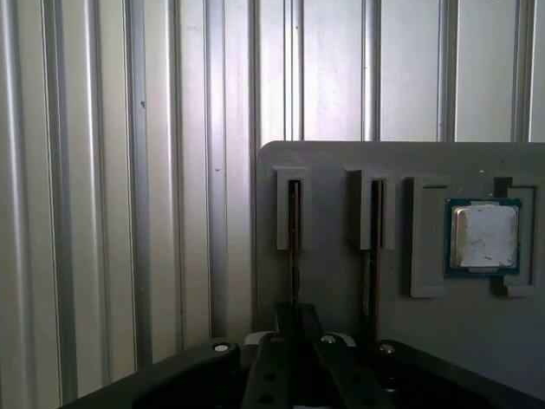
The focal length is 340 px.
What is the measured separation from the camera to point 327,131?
173mm

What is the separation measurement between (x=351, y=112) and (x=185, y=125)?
0.08 metres

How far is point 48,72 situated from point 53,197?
0.06 m

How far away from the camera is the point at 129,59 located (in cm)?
17.0

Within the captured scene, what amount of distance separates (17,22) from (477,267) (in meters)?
0.25

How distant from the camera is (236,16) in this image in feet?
0.56

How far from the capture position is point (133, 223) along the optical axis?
6.86 inches

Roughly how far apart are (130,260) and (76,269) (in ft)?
0.09

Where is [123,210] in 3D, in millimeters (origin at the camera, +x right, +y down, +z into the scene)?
(-76, 3, 174)

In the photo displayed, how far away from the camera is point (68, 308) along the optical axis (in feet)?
0.58

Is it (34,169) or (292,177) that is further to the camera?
(34,169)

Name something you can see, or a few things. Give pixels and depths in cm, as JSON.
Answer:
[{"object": "ram", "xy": [294, 240], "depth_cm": 15.4}, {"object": "grey holder", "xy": [340, 162], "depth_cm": 16.5}, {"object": "ribbed worktop", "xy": [124, 170], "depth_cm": 17.3}]

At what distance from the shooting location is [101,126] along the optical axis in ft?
0.56

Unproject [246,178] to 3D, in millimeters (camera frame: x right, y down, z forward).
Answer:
(-13, -13, 174)

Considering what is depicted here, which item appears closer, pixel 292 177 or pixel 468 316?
pixel 292 177

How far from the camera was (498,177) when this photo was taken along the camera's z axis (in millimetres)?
167

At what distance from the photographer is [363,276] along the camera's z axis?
0.17 metres
